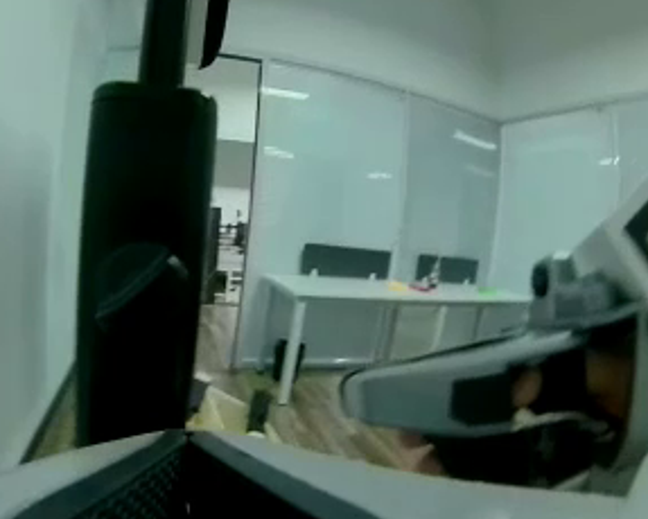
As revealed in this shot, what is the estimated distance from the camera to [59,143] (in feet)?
3.68

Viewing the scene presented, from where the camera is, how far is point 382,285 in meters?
2.86

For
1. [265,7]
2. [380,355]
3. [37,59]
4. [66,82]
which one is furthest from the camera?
[380,355]

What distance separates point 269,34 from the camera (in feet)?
7.86

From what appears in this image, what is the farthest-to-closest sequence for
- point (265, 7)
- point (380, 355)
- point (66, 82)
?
1. point (380, 355)
2. point (265, 7)
3. point (66, 82)

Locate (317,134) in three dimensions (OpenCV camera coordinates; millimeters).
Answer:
(-18, -970, 2657)

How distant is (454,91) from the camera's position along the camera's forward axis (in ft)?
10.66

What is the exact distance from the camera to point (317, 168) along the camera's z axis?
268.4 centimetres

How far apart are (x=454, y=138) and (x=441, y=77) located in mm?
571

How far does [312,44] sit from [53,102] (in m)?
2.15

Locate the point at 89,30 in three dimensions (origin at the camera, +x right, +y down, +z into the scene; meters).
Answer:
(-1.084, -1.228, 1.269)

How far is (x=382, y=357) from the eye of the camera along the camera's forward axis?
3095 mm

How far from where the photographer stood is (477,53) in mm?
3369

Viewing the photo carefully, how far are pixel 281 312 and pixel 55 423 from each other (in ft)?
5.73

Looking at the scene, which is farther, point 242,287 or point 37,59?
point 242,287

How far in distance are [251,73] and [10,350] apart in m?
2.52

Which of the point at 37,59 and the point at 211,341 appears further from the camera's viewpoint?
the point at 211,341

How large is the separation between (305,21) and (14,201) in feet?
8.58

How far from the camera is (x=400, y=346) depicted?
123.98 inches

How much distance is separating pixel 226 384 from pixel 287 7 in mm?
2958

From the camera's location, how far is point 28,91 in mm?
753

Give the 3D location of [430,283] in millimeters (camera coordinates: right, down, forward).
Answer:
(887, 191, 2997)

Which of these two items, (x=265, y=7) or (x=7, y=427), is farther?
(x=265, y=7)
